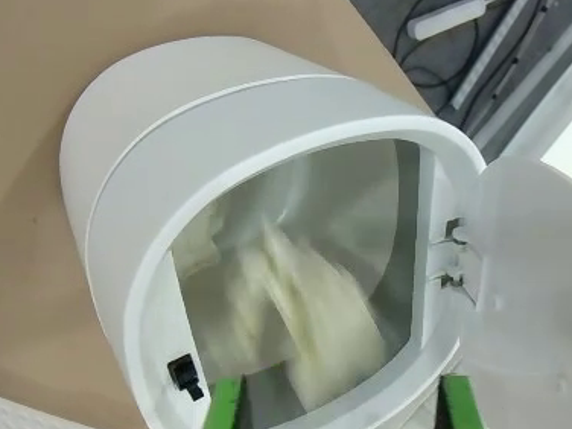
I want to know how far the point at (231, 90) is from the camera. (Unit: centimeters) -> about 16.5 cm
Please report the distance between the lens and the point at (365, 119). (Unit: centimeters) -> about 14.2 cm
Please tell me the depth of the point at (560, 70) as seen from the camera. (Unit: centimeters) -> about 172.8 cm
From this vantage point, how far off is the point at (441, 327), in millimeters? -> about 209 mm
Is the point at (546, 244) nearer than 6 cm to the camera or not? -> no
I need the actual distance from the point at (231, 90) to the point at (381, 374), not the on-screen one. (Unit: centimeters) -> about 12.9 cm
